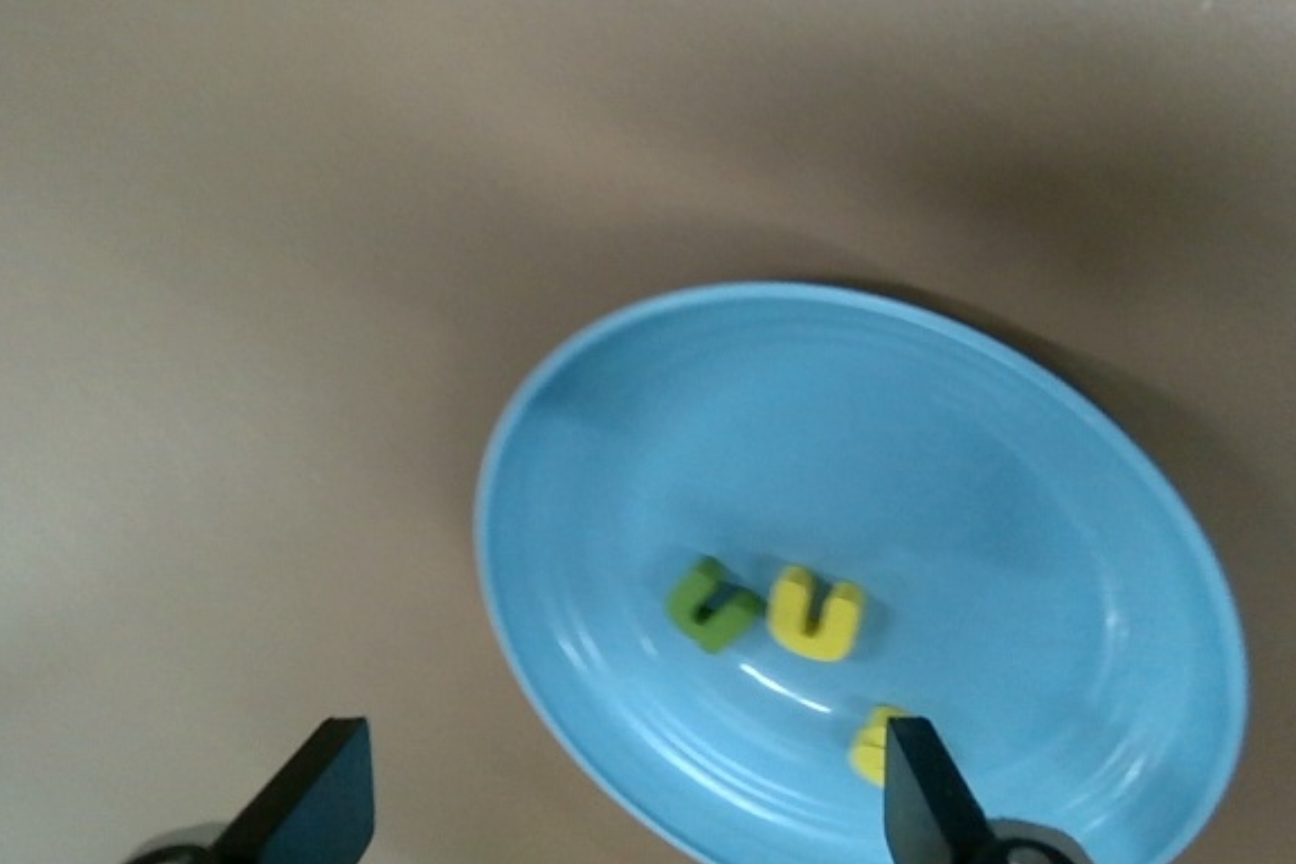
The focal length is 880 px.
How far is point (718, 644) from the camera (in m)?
0.248
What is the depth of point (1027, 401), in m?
0.185
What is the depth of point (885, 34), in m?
0.178
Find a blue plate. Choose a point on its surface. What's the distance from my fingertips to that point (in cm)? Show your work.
Where the fingertips would meet: at (631, 735), depth ~ 16.4 cm
Blue plate: at (973, 466), depth ~ 20.3 cm
Ahead = object depth - fingertip depth = 20.3 - 16.4 = 3.9 cm
Right of the fingertips ~ 7.7 cm
Down from the fingertips ~ -4.8 cm
Distance = sqrt(ahead**2 + right**2 + down**2) = sqrt(3.9**2 + 7.7**2 + (-4.8)**2) = 9.9 cm
